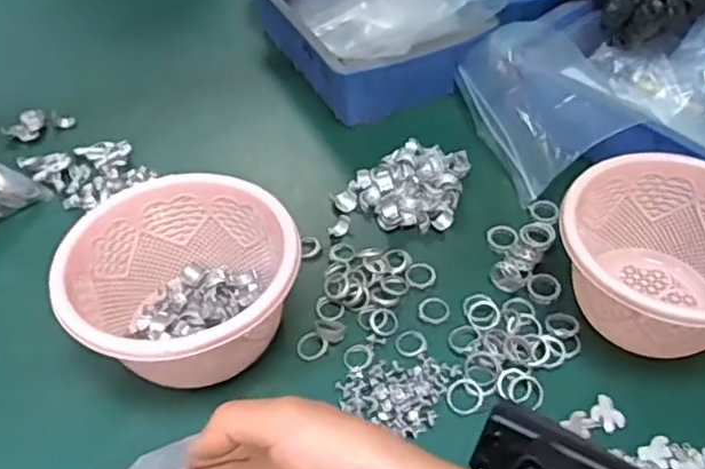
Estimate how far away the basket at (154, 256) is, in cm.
47.9
